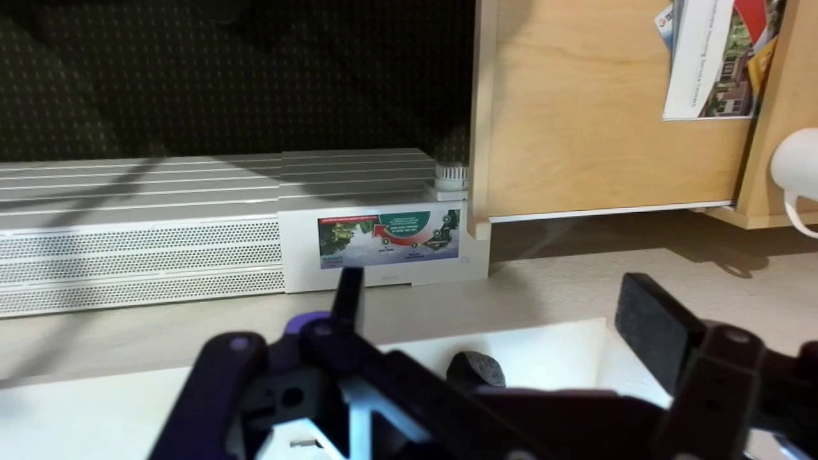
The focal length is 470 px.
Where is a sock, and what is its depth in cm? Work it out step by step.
Position in the image: (475, 370)
Endpoints: (446, 371), (500, 367)
Apparent size = sqrt((500 - 446)**2 + (371 - 367)**2) = 54 px
Real size ~ 6.3 cm
Depth = focal length * real size / apparent size = 470 * 6.3 / 54 = 54.8 cm
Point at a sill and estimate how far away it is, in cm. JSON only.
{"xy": [358, 181], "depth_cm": 78.5}
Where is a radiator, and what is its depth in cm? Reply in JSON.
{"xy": [140, 255], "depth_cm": 60.1}
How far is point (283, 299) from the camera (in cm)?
65.6
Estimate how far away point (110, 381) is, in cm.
47.6
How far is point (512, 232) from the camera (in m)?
0.89
